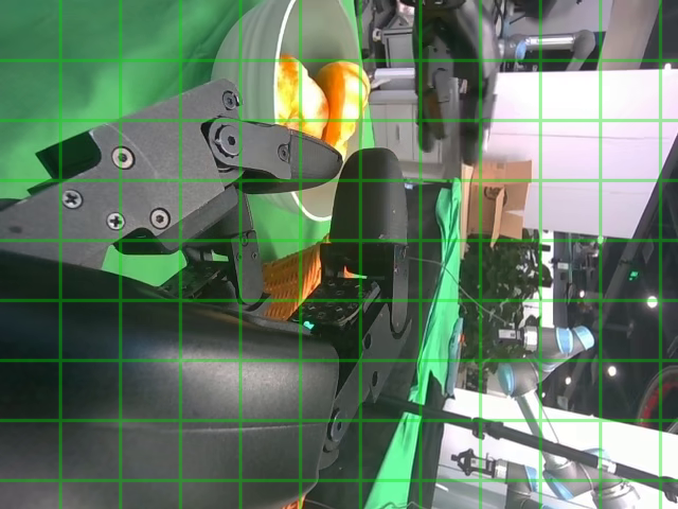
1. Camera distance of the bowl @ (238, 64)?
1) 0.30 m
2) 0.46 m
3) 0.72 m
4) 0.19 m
1) 0.30 m
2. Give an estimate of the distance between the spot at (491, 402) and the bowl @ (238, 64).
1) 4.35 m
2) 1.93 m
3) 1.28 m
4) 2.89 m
2) 1.93 m
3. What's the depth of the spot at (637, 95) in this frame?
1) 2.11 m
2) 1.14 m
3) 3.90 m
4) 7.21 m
1) 2.11 m
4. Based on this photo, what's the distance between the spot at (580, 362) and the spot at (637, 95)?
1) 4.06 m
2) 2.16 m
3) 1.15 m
1) 4.06 m
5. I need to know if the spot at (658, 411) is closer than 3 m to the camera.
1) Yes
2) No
2) No
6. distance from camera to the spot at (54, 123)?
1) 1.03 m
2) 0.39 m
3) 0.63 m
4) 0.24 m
4) 0.24 m
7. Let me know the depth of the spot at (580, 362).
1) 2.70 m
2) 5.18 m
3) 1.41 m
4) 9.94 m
2) 5.18 m
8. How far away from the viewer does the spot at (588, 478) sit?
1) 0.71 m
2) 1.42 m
2) 1.42 m
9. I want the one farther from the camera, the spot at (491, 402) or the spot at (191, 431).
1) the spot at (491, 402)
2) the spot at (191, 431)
1) the spot at (491, 402)
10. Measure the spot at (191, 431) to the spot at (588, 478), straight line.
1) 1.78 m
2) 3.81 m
1) 1.78 m
